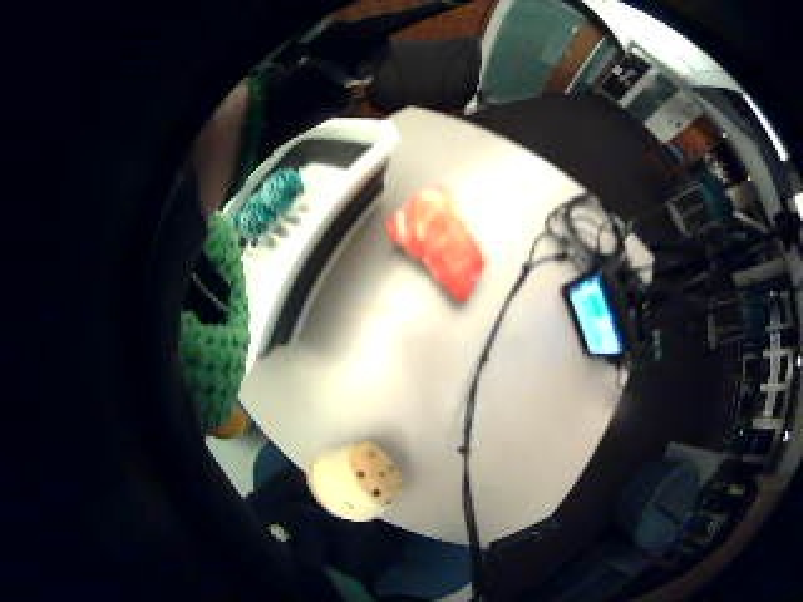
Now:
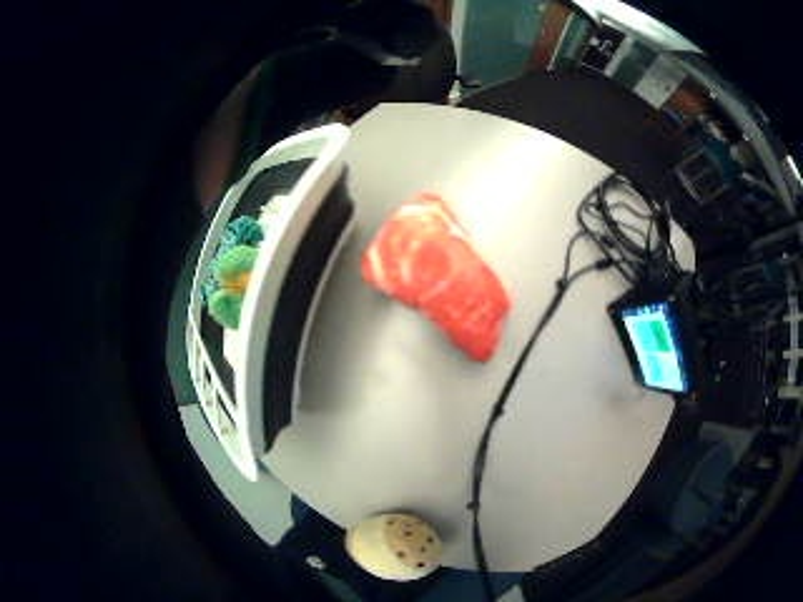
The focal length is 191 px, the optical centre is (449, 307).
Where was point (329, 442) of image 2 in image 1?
[322, 365]
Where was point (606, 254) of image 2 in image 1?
[563, 250]
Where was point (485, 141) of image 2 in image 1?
[488, 153]
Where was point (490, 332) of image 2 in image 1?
[468, 279]
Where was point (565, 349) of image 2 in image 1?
[523, 309]
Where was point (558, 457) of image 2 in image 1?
[516, 399]
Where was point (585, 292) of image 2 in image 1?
[545, 276]
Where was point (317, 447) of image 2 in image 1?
[307, 371]
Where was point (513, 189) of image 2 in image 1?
[501, 194]
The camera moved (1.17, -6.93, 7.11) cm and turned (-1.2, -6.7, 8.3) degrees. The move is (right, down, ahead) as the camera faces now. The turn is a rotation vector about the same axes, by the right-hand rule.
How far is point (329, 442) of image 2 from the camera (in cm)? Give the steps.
Match in image 1: (322, 365)
Lens distortion: too large to triangulate
Depth ≈ 17.5 cm
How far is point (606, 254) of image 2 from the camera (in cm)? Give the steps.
Match in image 1: (563, 250)
Lens distortion: too large to triangulate
Depth ≈ 19.8 cm
